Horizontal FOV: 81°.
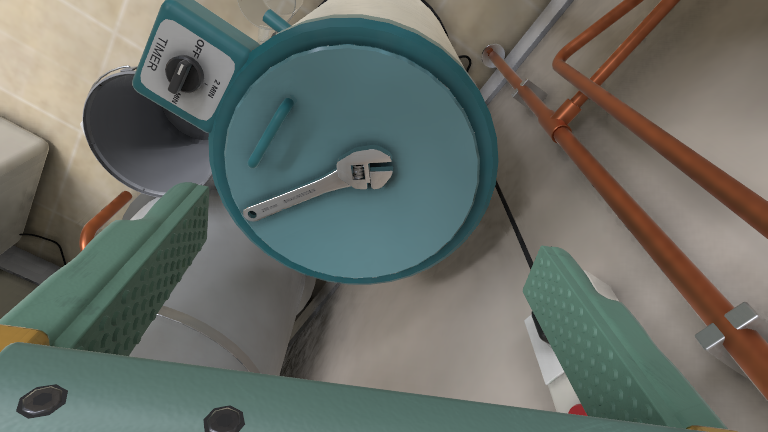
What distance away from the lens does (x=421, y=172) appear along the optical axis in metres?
0.549

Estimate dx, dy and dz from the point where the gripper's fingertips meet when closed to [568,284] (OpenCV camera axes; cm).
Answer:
(5.7, 1.2, -1.9)

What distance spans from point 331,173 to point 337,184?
0.052 feet

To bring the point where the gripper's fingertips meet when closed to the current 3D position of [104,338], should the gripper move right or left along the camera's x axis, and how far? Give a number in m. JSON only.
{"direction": "left", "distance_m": 0.051}

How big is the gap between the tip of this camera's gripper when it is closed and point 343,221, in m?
0.439

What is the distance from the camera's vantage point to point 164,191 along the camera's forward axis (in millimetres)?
1016

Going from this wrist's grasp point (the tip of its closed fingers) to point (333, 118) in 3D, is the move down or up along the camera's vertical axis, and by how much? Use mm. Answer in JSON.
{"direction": "up", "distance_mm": 121}

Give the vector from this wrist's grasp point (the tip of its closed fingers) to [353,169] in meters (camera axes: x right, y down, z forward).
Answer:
(-0.034, -0.065, 0.389)

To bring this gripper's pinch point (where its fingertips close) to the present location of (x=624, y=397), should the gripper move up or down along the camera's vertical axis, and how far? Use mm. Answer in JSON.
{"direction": "down", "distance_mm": 32}

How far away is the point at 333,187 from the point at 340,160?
39 mm

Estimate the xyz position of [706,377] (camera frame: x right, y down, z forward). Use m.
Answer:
(0.244, 0.122, 0.340)

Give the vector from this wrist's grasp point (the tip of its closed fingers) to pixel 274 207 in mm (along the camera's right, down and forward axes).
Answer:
(-137, -20, 418)

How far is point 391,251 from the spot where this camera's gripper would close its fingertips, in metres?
0.460

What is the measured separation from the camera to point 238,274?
1024 millimetres

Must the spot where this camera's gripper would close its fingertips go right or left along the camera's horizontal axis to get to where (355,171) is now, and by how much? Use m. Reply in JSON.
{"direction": "left", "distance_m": 0.032}

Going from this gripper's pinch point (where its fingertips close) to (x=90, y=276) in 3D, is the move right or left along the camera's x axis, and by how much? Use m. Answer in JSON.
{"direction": "left", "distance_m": 0.057}

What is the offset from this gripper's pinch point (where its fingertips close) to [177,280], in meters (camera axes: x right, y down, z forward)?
(-0.055, 0.009, -0.028)

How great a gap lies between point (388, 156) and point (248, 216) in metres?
0.201

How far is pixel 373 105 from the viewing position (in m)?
0.508

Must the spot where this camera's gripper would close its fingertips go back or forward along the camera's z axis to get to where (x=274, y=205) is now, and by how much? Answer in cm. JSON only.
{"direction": "forward", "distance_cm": 41.6}
